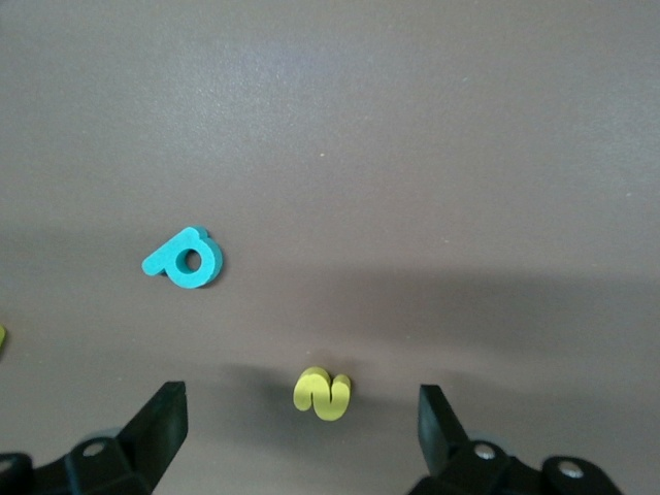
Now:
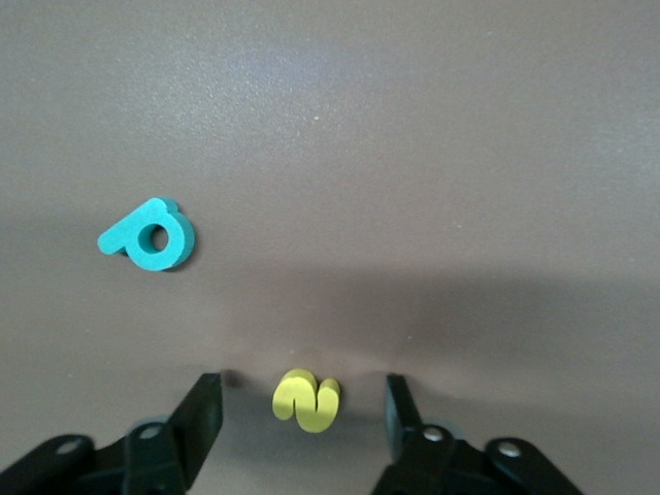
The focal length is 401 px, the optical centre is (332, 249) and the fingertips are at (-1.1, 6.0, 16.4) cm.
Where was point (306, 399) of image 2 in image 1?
[322, 392]
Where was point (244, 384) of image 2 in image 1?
[269, 380]
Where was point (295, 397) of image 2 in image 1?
[312, 391]
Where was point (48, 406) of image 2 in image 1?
[102, 406]
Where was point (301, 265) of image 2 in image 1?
[314, 278]
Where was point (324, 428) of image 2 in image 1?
[338, 417]
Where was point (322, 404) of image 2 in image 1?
[335, 396]
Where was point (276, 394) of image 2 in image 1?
[296, 389]
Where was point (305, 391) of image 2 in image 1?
[320, 386]
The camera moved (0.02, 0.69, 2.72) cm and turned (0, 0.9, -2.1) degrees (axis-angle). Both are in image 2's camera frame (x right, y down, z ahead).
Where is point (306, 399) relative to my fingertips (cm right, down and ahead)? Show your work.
Same point in image 1: (322, 392)
Lens distortion: small
Without the rotation = (322, 392) rotated by (0, -0.9, 2.1) degrees = (310, 392)
Disparity in y = 392 - 399 = -7 px, too small to triangulate
Estimated depth ≈ 15.0 cm
Right of the camera = (x - centre x) × depth / focal length = (306 - 332) × 15.0 / 401 = -1.0 cm
Down from the camera = (y - centre y) × depth / focal length = (399 - 249) × 15.0 / 401 = 5.6 cm
From the fingertips = (right, down, depth) - fingertips = (-1.0, 5.6, 15.0) - (-1.1, 6.0, 16.4) = (0.1, -0.4, -1.4) cm
If I closed now, would that point be between the fingertips? yes
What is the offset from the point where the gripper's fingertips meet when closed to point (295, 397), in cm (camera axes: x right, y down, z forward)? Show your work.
Same point in image 1: (312, 391)
Lens distortion: small
Without the rotation = (312, 391) rotated by (0, -0.9, 2.1) degrees = (300, 390)
Disparity in y = 390 - 397 = -7 px, too small to triangulate
Estimated depth ≈ 15.1 cm
Right of the camera = (x - centre x) × depth / focal length = (295 - 332) × 15.1 / 401 = -1.4 cm
Down from the camera = (y - centre y) × depth / focal length = (397 - 249) × 15.1 / 401 = 5.6 cm
From the fingertips = (right, down, depth) - fingertips = (-1.4, 5.6, 15.1) - (-1.1, 6.0, 16.4) = (-0.3, -0.4, -1.3) cm
If I closed now, would that point be between the fingertips? yes
